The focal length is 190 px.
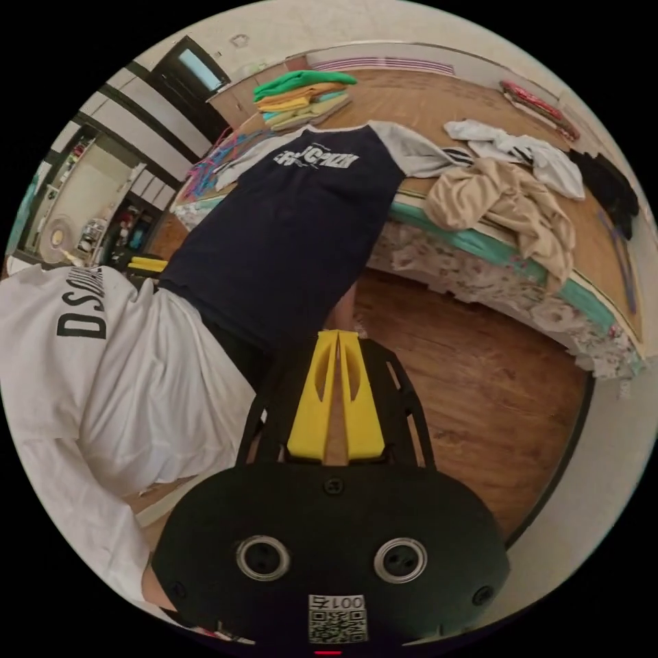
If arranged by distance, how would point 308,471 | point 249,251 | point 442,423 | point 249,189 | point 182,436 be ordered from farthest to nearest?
1. point 442,423
2. point 249,189
3. point 249,251
4. point 182,436
5. point 308,471

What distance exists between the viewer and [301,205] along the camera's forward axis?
31.7 cm

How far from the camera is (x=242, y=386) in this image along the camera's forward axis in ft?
0.778

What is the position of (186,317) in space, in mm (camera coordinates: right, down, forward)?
(-211, -22, 232)

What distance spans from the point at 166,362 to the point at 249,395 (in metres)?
0.117

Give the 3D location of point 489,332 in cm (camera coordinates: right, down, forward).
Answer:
(68.1, -0.3, 66.2)

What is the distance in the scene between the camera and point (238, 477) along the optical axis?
44 mm

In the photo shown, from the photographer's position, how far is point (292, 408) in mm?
72

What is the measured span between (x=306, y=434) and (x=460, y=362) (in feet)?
2.725

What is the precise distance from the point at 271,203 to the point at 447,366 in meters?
0.810

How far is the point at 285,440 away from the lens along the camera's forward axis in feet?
0.200

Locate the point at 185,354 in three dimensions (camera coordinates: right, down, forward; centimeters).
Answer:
(-18.7, 2.8, 20.4)

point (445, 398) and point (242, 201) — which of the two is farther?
point (445, 398)

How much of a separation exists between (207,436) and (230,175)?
0.773 m

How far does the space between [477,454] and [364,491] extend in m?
0.952

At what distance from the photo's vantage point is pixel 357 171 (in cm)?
33.0

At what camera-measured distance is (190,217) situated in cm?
67.0

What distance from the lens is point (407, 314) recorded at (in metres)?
0.780

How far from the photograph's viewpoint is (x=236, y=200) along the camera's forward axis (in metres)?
0.347

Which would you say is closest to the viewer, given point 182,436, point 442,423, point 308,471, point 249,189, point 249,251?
point 308,471

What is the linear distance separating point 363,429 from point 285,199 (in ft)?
1.360

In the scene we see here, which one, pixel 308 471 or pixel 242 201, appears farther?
pixel 242 201

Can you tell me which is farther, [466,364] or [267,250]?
[466,364]
